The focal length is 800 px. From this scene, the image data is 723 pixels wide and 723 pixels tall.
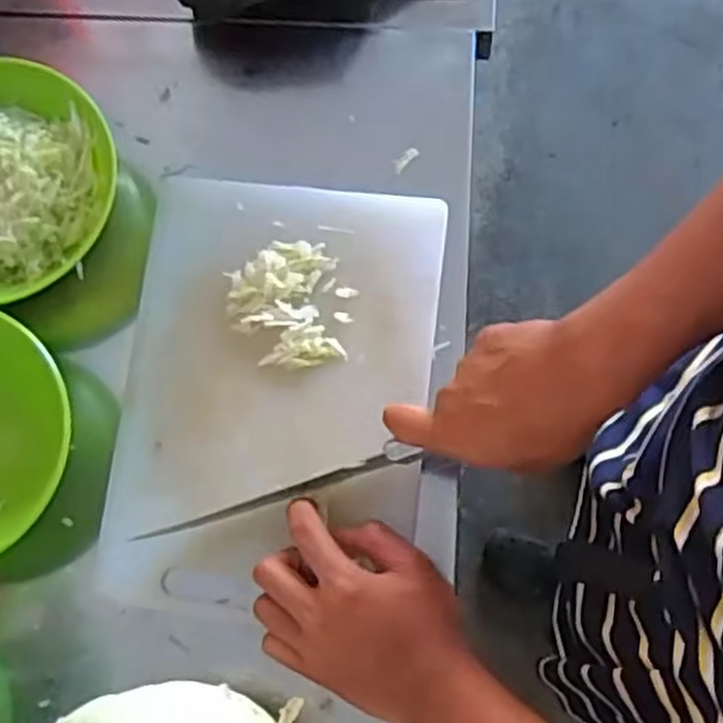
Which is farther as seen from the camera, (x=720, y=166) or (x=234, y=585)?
(x=720, y=166)

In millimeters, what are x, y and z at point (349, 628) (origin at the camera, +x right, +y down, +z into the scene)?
(-7, 158, 464)

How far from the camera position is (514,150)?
1.440 meters

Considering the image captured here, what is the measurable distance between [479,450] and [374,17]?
1.206ft

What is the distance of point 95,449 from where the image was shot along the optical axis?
58.1 cm

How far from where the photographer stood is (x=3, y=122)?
565mm

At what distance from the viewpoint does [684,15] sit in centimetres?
145.8

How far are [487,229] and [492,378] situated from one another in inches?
39.36

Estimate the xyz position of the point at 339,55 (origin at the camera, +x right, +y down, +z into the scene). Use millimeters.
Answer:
(-15, -230, 637)

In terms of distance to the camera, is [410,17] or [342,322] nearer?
[342,322]

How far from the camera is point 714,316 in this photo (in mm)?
389

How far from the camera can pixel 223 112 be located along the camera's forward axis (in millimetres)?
622

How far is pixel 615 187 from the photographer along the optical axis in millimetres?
1418

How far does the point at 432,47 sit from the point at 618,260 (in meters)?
0.862

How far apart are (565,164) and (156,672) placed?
1.071 metres

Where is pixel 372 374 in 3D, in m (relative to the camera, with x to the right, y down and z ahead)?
(0.008, 0.010, 0.554)

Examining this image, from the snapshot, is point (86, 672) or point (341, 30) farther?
point (86, 672)

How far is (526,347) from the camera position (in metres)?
0.446

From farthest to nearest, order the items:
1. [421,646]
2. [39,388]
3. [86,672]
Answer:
1. [86,672]
2. [39,388]
3. [421,646]

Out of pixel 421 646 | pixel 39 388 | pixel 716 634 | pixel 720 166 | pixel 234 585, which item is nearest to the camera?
pixel 716 634

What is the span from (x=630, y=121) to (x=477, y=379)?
1.141m

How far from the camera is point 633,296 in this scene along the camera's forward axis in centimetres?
40.3

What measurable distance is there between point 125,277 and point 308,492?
0.234 m
